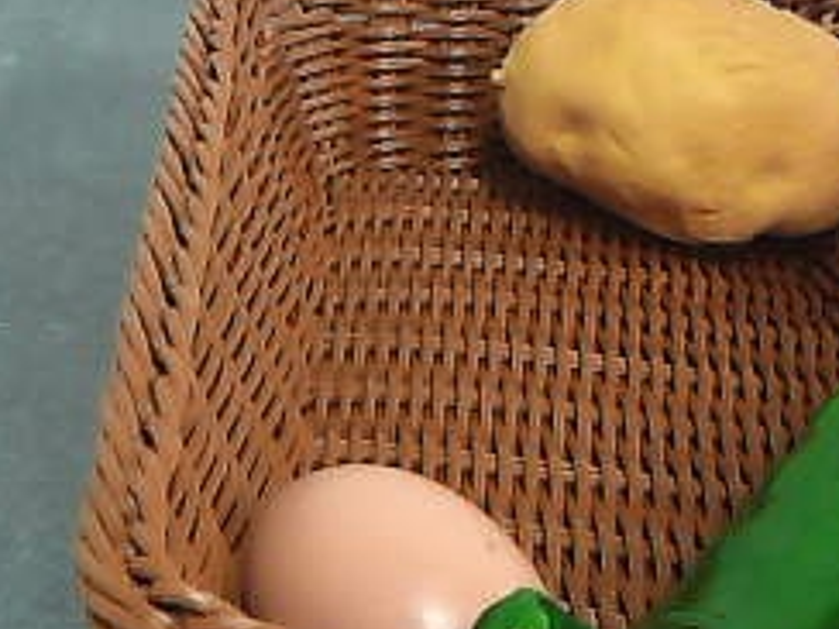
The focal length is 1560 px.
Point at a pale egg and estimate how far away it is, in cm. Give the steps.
Pixel: (383, 568)
Opposite edges: (265, 506), (477, 621)
Size in the image = √((477 - 265)² + (621 - 506)²) = 241 px
Actual size ≈ 4.1 cm
Depth = focal length · actual size / size in the image = 1560 · 4.1 / 241 = 26.5 cm
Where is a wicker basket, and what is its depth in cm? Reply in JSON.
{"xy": [280, 207], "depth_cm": 37.1}
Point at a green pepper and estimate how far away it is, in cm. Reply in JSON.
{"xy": [796, 551], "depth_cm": 27.1}
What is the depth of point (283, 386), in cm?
32.9
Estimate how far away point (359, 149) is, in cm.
43.8
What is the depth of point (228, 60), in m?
0.358
